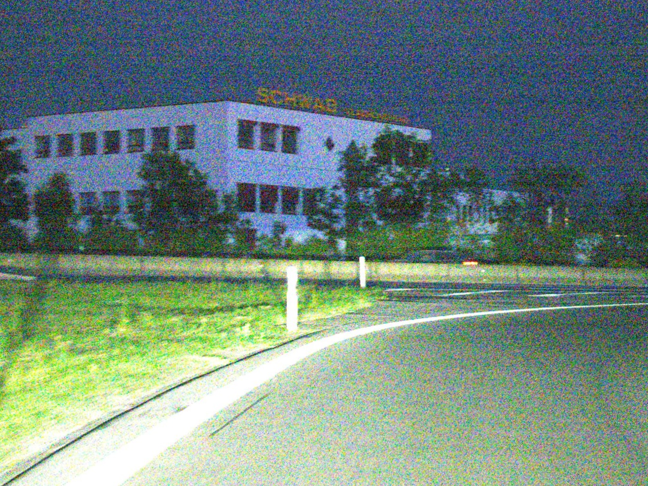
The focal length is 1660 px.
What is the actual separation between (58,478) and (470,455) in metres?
3.32

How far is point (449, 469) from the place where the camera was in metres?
11.3

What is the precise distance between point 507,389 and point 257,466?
24.1 feet

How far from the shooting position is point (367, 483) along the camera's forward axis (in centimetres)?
1047

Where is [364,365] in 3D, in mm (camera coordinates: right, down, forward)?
(499, 1491, 20338)

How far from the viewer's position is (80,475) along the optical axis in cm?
1038

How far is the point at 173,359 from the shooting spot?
19548 mm

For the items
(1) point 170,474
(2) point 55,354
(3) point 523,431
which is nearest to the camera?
(1) point 170,474

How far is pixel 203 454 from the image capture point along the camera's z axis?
1159cm

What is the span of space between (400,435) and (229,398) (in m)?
3.01

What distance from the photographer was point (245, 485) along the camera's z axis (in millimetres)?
10232

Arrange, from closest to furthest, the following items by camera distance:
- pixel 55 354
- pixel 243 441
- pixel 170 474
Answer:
1. pixel 170 474
2. pixel 243 441
3. pixel 55 354

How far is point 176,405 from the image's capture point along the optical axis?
579 inches

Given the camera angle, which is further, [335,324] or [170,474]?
[335,324]

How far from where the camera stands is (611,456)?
12.2 meters

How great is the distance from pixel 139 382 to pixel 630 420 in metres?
5.08

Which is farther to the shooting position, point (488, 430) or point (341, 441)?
point (488, 430)

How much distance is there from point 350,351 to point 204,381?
4.83 metres

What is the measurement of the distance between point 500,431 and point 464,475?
2.75 meters

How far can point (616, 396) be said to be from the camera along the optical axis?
57.4 ft

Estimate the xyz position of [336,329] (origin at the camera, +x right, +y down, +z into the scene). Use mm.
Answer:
(207, 1402, 27000)

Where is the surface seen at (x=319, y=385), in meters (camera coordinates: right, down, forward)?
(-0.04, 1.48, 17.32)

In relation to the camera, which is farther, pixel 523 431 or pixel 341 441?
pixel 523 431
